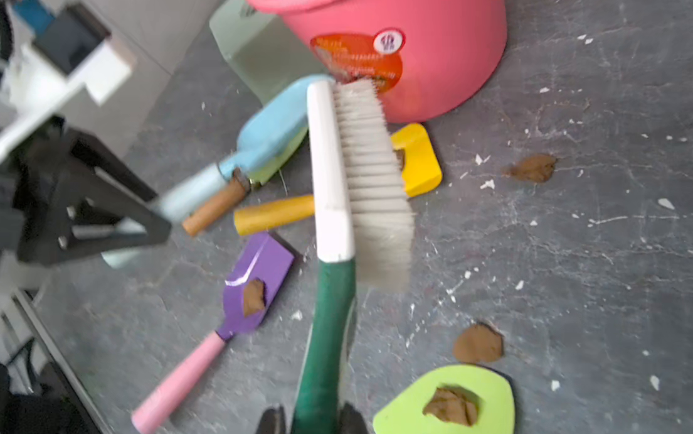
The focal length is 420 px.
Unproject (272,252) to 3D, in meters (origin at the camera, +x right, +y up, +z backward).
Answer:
(-0.076, -0.033, -0.424)

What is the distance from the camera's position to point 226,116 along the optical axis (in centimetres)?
58.2

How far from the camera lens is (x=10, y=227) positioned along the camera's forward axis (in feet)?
0.729

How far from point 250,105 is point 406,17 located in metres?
0.321

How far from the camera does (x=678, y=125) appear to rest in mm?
303

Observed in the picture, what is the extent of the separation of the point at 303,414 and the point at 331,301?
0.074 feet

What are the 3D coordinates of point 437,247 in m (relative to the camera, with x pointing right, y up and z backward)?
(0.073, -0.022, -0.353)

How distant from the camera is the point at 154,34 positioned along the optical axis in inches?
28.81

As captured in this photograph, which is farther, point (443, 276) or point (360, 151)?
point (443, 276)

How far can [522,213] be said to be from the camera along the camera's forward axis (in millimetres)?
330

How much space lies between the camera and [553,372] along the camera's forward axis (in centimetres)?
28.3

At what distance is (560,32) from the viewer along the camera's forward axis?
1.229 ft

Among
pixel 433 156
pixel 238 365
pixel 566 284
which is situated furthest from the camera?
pixel 238 365

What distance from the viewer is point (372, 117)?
5.52 inches

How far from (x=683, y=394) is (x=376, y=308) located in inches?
7.61

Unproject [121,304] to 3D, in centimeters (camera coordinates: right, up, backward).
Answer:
(-29.0, -10.3, -52.9)

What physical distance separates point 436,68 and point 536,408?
9.34 inches

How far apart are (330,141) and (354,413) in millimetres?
70

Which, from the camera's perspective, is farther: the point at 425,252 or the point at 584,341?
the point at 425,252

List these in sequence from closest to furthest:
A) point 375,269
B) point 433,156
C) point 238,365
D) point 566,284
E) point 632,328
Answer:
point 375,269, point 632,328, point 566,284, point 433,156, point 238,365

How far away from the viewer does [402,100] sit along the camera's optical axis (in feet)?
1.225

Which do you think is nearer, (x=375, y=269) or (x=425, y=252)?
(x=375, y=269)

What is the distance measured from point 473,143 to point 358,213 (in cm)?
28.4
